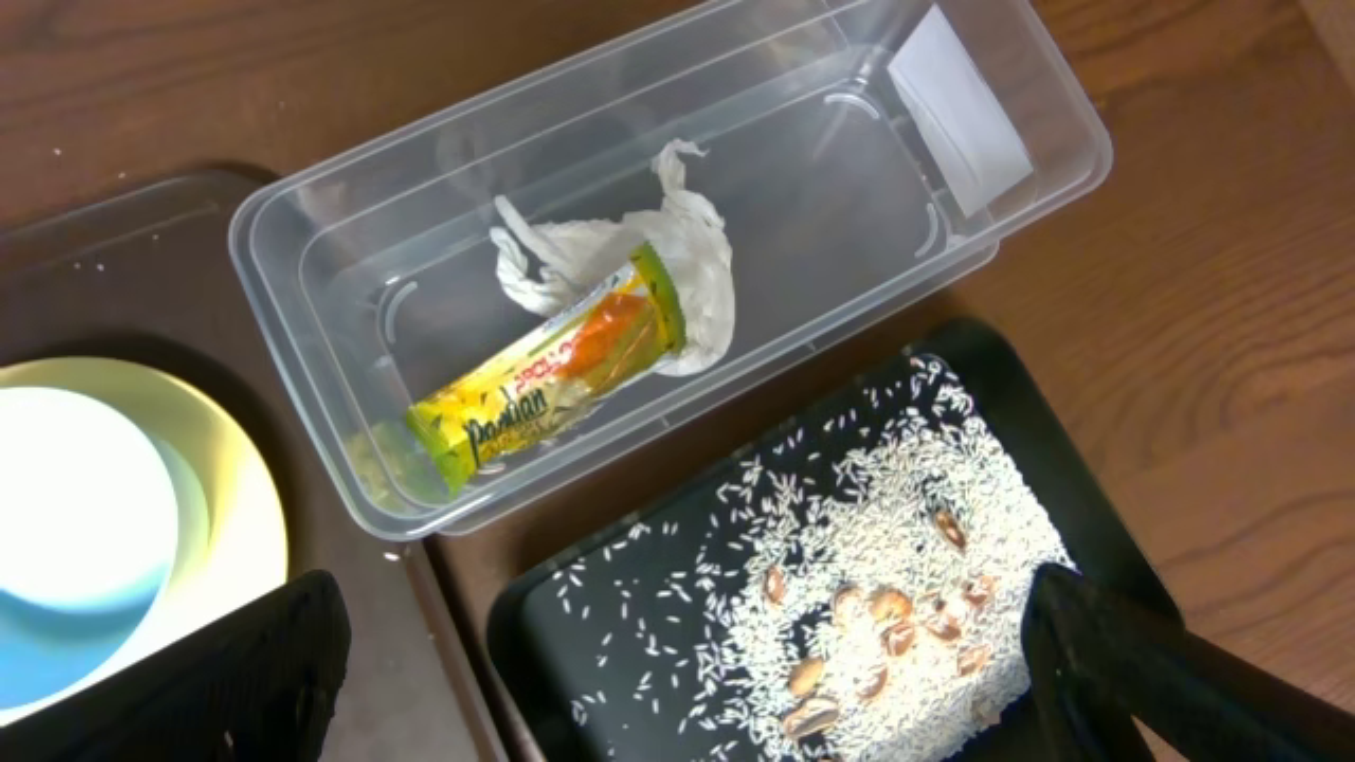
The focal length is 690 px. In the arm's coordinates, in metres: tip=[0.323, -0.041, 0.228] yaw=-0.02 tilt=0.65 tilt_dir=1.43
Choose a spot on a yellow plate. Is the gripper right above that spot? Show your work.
Yellow plate: at (176, 413)
Going straight down, the gripper lands at: (626, 558)
Error right in the picture ≈ -0.198 m
Error up in the picture ≈ 0.060 m
Picture right, in the arm's axes = (cos(yaw), sin(yaw)) = (cos(-0.02), sin(-0.02)) = (1.000, -0.020)
Picture up, in the arm's axes = (-sin(yaw), cos(yaw)) = (0.020, 1.000)
Move = error right × picture right + error up × picture up = -0.198 × (1.000, -0.020) + 0.060 × (0.020, 1.000) = (-0.197, 0.064) m
New position = tip + move = (0.323, -0.041) + (-0.197, 0.064) = (0.126, 0.023) m
Distance to move = √((-0.197)² + 0.064²) = 0.207 m
Lined up (within 0.02 m)? 0.207 ≥ 0.02, so no
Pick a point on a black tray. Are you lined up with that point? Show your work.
Black tray: at (538, 648)
Going straight down, the gripper lands at: (626, 558)
Error right in the picture ≈ -0.039 m
Error up in the picture ≈ -0.041 m
Picture right, in the arm's axes = (cos(yaw), sin(yaw)) = (cos(-0.02), sin(-0.02)) = (1.000, -0.020)
Picture up, in the arm's axes = (-sin(yaw), cos(yaw)) = (0.020, 1.000)
Move = error right × picture right + error up × picture up = -0.039 × (1.000, -0.020) + (-0.041) × (0.020, 1.000) = (-0.040, -0.040) m
New position = tip + move = (0.323, -0.041) + (-0.040, -0.040) = (0.283, -0.081) m
Distance to move = √((-0.040)² + (-0.040)²) = 0.057 m
Lined up (within 0.02 m)? 0.057 ≥ 0.02, so no
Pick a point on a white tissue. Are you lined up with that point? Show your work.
White tissue: at (680, 229)
Going straight down, the gripper lands at: (626, 558)
Error right in the picture ≈ 0.021 m
Error up in the picture ≈ 0.151 m
Picture right, in the arm's axes = (cos(yaw), sin(yaw)) = (cos(-0.02), sin(-0.02)) = (1.000, -0.020)
Picture up, in the arm's axes = (-sin(yaw), cos(yaw)) = (0.020, 1.000)
Move = error right × picture right + error up × picture up = 0.021 × (1.000, -0.020) + 0.151 × (0.020, 1.000) = (0.024, 0.151) m
New position = tip + move = (0.323, -0.041) + (0.024, 0.151) = (0.347, 0.110) m
Distance to move = √(0.024² + 0.151²) = 0.153 m
Lined up (within 0.02 m)? 0.153 ≥ 0.02, so no
